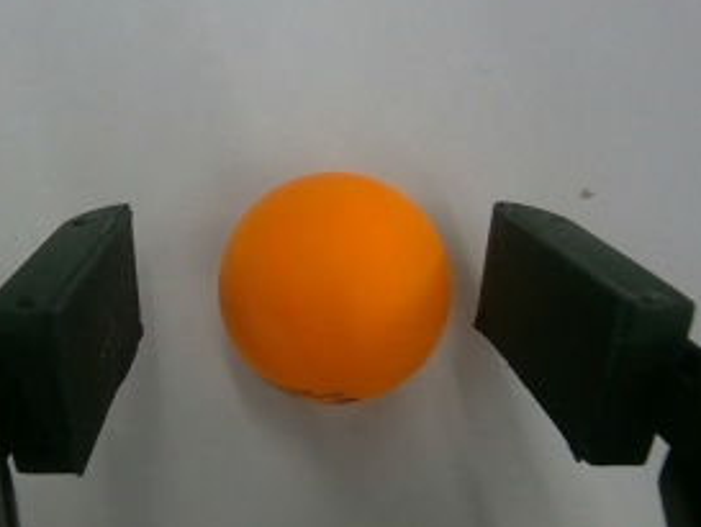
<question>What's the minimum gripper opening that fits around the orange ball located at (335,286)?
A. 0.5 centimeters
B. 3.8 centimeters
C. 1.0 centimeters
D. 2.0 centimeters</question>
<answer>B</answer>
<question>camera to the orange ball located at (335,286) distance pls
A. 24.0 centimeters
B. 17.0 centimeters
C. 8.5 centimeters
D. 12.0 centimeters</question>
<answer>C</answer>
